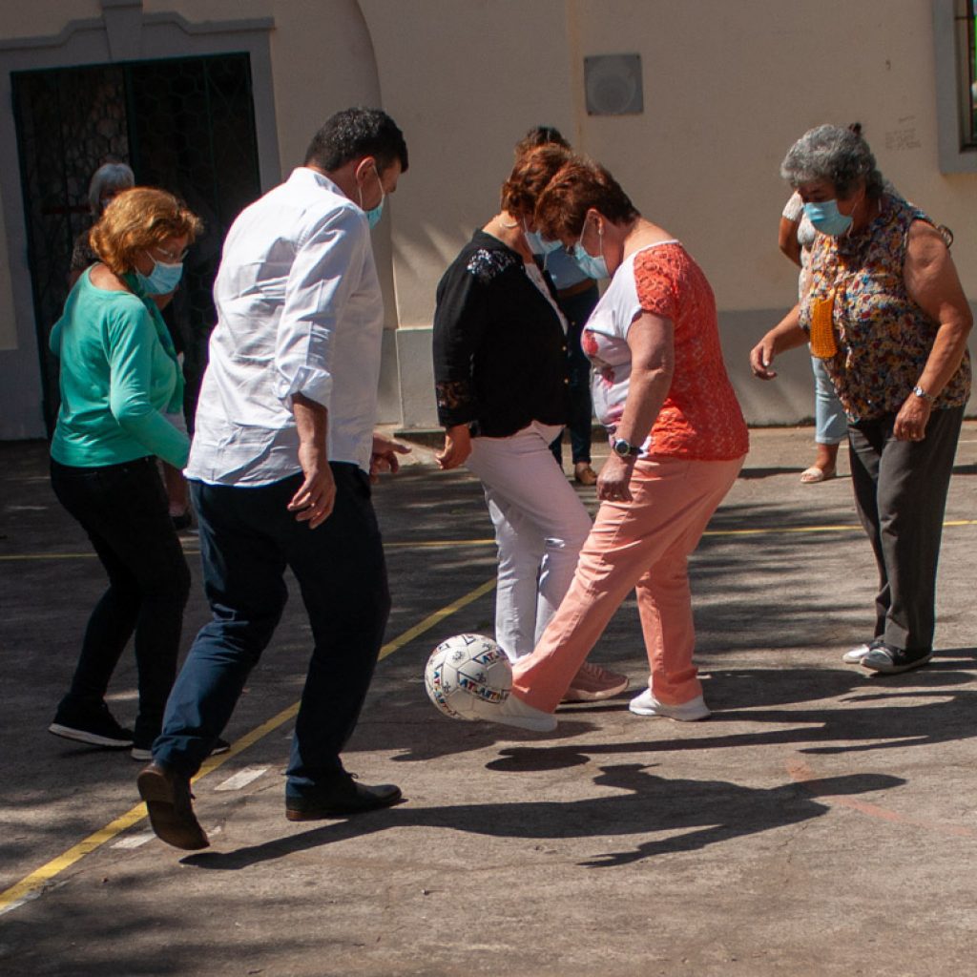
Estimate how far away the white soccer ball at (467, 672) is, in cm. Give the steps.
Edge pixels: (424, 677), (511, 677)
Real span ≈ 26.8 cm
Apparent span = 511 - 424 = 87 px
Focal length ≈ 3370 px
Distance = focal length * real span / apparent span = 3370 * 26.8 / 87 = 1038.1 cm
